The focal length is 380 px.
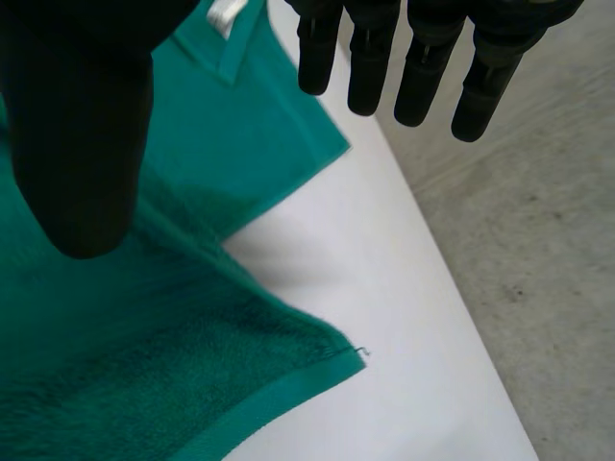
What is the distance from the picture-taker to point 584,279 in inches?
19.45

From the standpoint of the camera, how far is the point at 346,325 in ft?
1.031

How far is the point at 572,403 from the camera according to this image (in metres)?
0.494

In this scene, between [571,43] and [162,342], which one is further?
[571,43]

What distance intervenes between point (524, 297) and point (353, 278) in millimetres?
324

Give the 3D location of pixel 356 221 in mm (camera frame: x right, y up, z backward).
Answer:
(60, 7, -431)

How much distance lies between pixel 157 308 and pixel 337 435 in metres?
0.142

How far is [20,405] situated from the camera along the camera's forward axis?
14.0 cm

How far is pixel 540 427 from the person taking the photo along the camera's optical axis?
51.3 centimetres

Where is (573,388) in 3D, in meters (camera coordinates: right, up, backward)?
(0.355, -0.213, -0.494)

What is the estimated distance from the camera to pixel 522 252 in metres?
0.541

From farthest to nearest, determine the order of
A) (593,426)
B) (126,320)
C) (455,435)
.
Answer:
(593,426)
(455,435)
(126,320)

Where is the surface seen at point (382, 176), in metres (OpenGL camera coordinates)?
(0.120, 0.078, -0.576)

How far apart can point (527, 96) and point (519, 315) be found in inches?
12.56

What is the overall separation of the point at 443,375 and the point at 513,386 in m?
0.211

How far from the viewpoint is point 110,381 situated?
164 mm

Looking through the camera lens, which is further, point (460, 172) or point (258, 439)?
point (460, 172)

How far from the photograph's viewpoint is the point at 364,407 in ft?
0.908

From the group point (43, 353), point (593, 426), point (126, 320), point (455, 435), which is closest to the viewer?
point (43, 353)

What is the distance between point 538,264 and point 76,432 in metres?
0.567

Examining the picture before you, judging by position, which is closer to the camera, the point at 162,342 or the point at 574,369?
the point at 162,342

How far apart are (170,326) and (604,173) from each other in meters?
0.559

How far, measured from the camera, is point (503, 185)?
0.563 m
